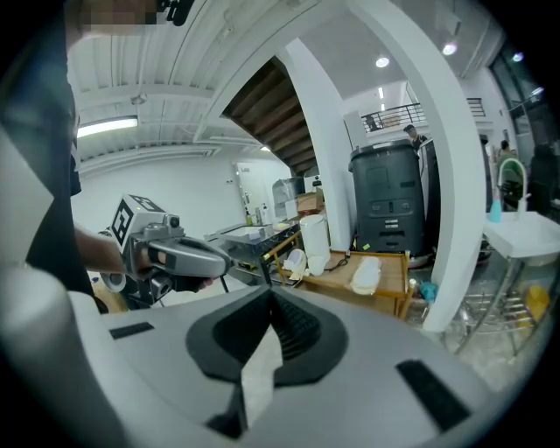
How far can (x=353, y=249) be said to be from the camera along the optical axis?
1205mm

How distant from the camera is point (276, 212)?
8.244ft

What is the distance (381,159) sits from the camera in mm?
783

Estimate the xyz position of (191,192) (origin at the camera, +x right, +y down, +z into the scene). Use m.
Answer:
(-1.947, -0.739, 2.785)

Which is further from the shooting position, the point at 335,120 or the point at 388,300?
the point at 335,120

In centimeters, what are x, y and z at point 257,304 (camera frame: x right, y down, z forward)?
(-1.2, 6.2, 9.2)

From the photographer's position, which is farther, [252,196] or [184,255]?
[252,196]

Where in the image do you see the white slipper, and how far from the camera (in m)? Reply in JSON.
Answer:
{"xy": [365, 273], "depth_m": 0.478}

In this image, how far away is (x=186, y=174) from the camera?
271.8 centimetres

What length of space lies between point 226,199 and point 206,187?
1.913ft

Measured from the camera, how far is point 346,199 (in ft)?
4.094

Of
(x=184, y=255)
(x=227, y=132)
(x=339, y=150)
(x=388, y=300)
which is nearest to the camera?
(x=184, y=255)

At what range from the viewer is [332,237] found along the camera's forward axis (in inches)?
44.78

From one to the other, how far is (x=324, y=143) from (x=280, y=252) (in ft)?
2.992

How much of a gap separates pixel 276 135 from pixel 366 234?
227.5cm

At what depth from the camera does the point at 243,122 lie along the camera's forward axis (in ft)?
6.838

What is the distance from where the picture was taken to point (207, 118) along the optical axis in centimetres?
171.8

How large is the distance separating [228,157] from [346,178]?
128.47 inches

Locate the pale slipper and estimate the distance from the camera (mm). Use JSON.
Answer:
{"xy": [296, 260], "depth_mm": 767}
